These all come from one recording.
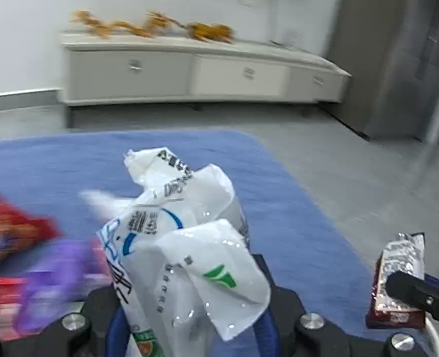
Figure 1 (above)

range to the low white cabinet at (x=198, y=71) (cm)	151
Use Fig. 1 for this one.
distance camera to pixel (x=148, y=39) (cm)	136
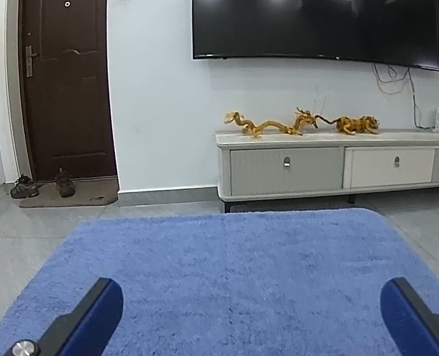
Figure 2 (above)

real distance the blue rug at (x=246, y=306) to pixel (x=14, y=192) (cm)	236
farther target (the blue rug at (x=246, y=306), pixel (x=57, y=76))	pixel (x=57, y=76)
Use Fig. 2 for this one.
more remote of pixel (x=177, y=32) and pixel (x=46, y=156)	pixel (x=46, y=156)
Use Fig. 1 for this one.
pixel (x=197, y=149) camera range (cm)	47
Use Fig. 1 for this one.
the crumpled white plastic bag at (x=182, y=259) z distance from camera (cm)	8
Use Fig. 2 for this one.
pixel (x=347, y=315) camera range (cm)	33
